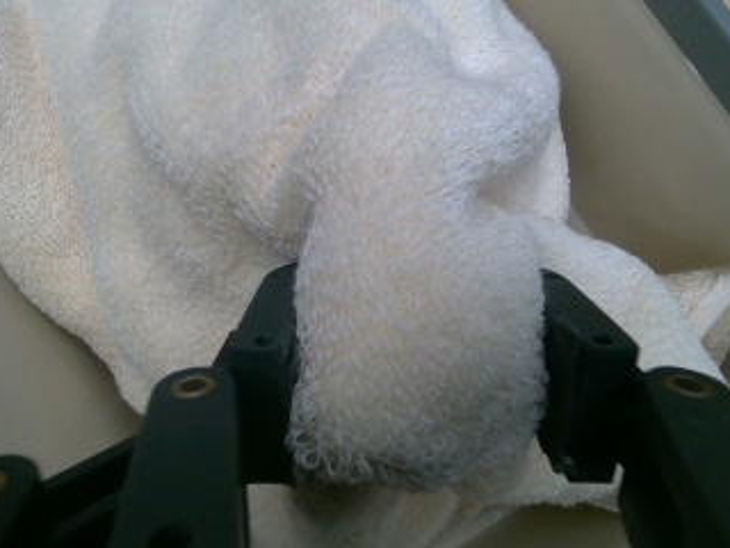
Could you estimate how far the spot at (x=76, y=272) is from the camera? I need it in cm. Use a full sentence.
Answer: The spot at (x=76, y=272) is at a depth of 12.0 cm.
The spot at (x=53, y=224): more than 20 cm from the lens or not?
Answer: no
Determine whether the spot at (x=706, y=186) or the spot at (x=674, y=332) is closer to the camera. Use a full sentence.
Answer: Of the spot at (x=706, y=186) and the spot at (x=674, y=332), the camera is closer to the spot at (x=674, y=332).
What's the depth to the spot at (x=90, y=403)? I need it in cm. Use a full sentence.
Answer: The distance from the camera to the spot at (x=90, y=403) is 13.3 cm.
